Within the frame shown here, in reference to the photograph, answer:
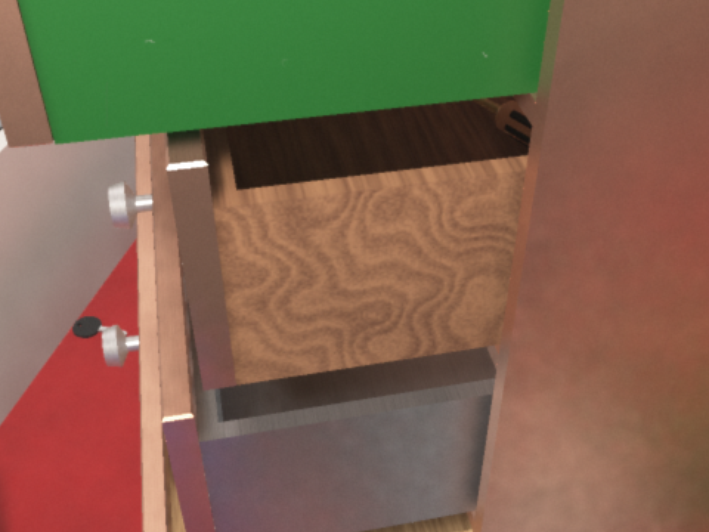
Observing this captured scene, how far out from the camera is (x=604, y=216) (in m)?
0.290

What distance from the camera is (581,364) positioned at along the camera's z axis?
338 millimetres

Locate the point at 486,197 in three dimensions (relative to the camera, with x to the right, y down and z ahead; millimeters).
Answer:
(44, -23, 294)

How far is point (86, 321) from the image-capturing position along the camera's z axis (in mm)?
836

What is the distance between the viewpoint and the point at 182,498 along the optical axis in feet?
1.193

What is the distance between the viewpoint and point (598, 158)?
10.77 inches

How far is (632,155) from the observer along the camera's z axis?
27.5cm

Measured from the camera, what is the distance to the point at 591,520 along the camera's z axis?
0.416m

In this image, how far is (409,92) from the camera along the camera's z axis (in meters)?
0.261

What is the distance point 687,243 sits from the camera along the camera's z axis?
306 mm

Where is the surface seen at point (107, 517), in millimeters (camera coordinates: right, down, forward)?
(-188, 191, 682)

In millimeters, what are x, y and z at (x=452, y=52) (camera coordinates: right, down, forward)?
(29, -62, 255)
